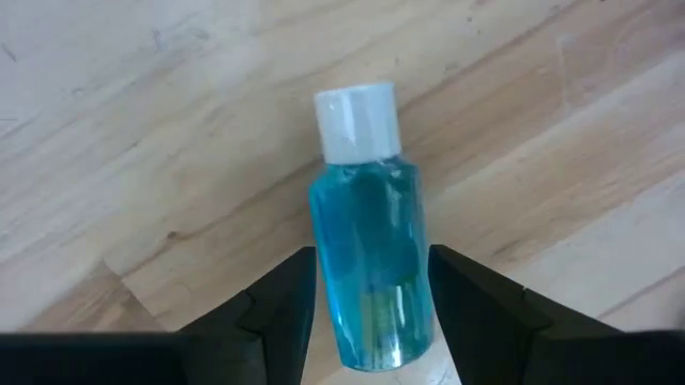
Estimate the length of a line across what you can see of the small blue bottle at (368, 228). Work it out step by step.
Physical size ~ 3.4 cm
Edge pixels: (314, 235), (424, 221)
Apparent size = sqrt((424 - 314)**2 + (235 - 221)**2) = 111 px
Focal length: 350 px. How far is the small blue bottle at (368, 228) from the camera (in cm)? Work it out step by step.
Depth = focal length * physical size / apparent size = 350 * 3.4 / 111 = 10.7 cm
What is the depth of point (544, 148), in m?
0.124
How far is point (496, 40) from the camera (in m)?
0.111
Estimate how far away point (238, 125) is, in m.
0.107
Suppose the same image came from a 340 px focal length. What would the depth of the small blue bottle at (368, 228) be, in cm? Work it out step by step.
Depth = focal length * physical size / apparent size = 340 * 3.4 / 111 = 10.4 cm
